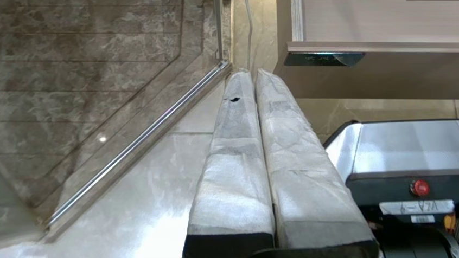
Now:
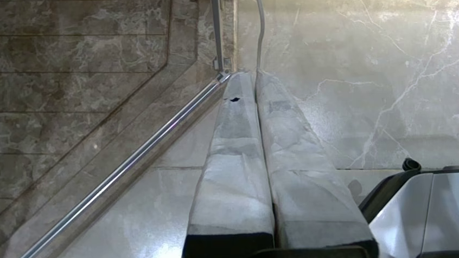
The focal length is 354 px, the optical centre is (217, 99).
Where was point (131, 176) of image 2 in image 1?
[153, 139]
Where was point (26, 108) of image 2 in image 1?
[72, 88]
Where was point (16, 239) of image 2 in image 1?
[68, 183]
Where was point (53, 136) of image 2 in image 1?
[93, 109]
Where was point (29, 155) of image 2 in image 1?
[75, 123]
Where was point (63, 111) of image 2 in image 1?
[100, 91]
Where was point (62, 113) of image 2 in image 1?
[100, 91]
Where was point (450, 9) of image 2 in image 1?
hidden
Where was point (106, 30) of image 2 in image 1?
[132, 29]
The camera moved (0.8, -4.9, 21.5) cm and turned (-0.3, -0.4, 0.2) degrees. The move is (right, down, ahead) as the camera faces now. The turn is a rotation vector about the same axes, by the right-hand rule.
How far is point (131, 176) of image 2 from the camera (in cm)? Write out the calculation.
Match in image 1: (153, 139)
Lens distortion: small
Without the rotation = (153, 139) rotated by (0.3, 0.4, -0.2) degrees = (156, 137)
Shift in y = 137 − 176 = -39 px
Pixels from centre = 137 − 99 = 38 px
Depth = (focal length × move down − pixels from centre × move ahead) / shift = (354 × (-4.9) − 38 × 21.5) / (-39) = (-1734.6 − 817) / (-39) = -2551.6 / (-39) = 65.4 cm
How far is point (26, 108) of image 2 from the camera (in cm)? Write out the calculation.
Match in image 1: (72, 88)
Lens distortion: small
Without the rotation = (72, 88) rotated by (0.3, 0.4, -0.2) degrees = (75, 87)
Shift in x = 75 − 26 = 49 px
Pixels from centre = 75 − 217 = -142 px
Depth = (focal length × move right − pixels from centre × move ahead) / shift = (354 × 0.8 − (-142) × 21.5) / 49 = (283.2 − (-3053)) / 49 = 3336.2 / 49 = 68.1 cm
